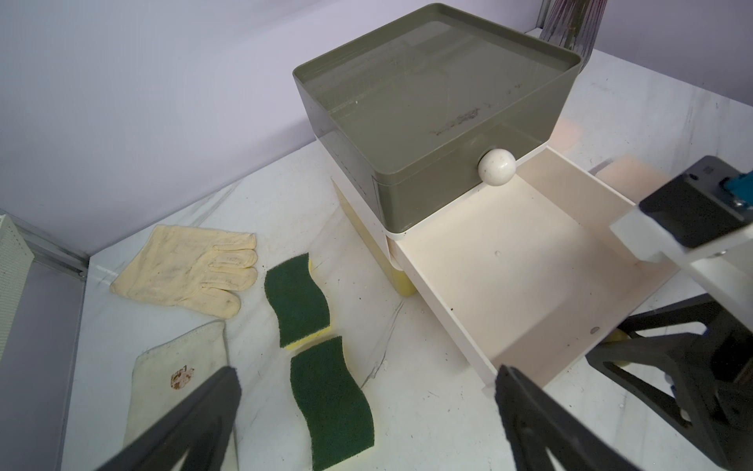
As seen in the photo, from the gripper the cream drawer near (449,313) is off to the right.
Compared with the stained cloth near (175,391), the cream drawer near (449,313) sits to the right in the photo.
Moving the stained cloth near (175,391) over to the white ball knob requires a horizontal shift in the frame to the right.
Considering only the image's vertical axis, the way the white ball knob lies from the cream drawer near (449,313) is up.
versus the stained cloth near (175,391), the white ball knob in camera depth: closer
The way the white ball knob must go, vertically in the frame, to land at the stained cloth near (175,391) is down.
toward the cream drawer near (449,313), the camera-relative depth direction for the stained cloth near (175,391): closer
